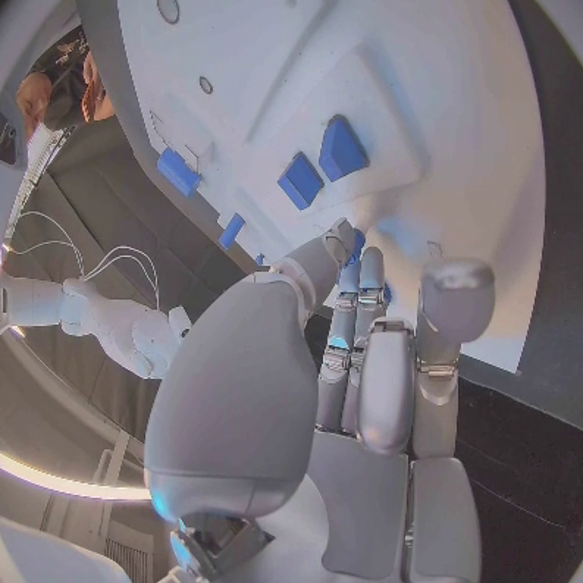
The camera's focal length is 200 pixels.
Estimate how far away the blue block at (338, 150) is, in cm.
7.8
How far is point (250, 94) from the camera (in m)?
0.084
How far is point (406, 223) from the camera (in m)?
0.103
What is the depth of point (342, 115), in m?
0.072
